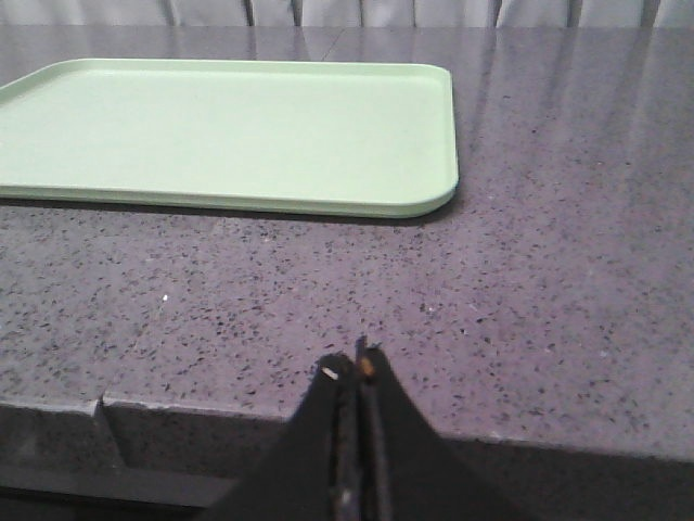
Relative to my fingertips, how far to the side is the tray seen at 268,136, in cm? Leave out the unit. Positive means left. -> 5.9
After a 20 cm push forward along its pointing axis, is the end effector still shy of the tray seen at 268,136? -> Yep
